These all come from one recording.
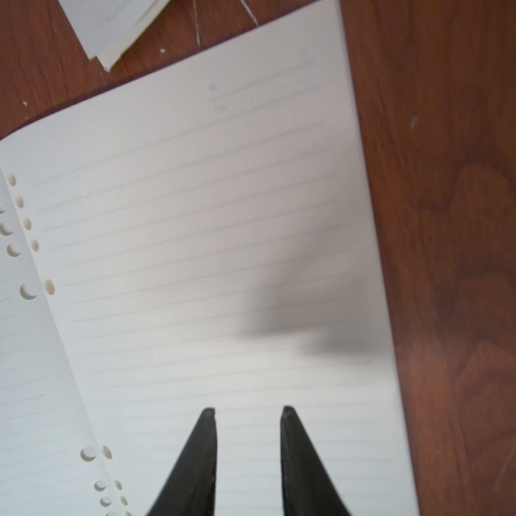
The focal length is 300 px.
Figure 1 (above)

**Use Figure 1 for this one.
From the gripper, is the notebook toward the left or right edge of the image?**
left

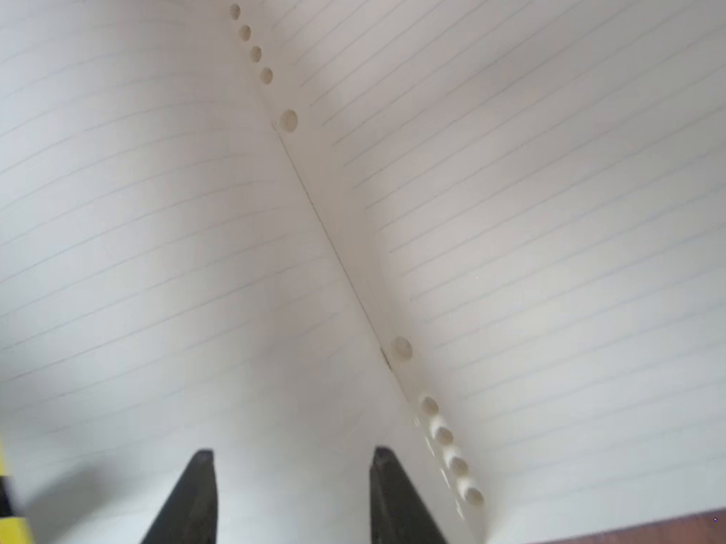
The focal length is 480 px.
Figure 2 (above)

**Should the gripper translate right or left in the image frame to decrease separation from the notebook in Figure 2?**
right

